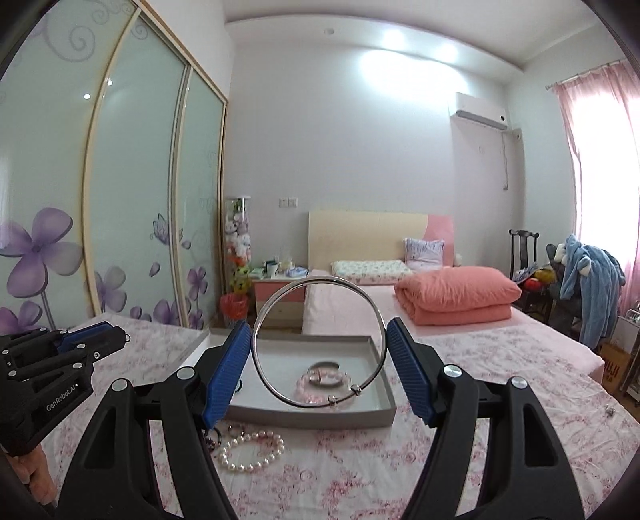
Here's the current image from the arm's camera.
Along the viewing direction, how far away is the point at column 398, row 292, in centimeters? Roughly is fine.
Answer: The point at column 398, row 292 sits about 162 centimeters away.
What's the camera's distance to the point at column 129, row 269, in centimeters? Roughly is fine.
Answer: 104 centimeters, roughly.
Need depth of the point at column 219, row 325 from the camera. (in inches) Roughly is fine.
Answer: Somewhere near 81 inches.
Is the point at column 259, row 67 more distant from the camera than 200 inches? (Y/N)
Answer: N.
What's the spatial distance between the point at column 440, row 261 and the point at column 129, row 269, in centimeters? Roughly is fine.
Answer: I get 249 centimeters.
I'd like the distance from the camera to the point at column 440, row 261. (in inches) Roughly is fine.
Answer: I'd estimate 87 inches.
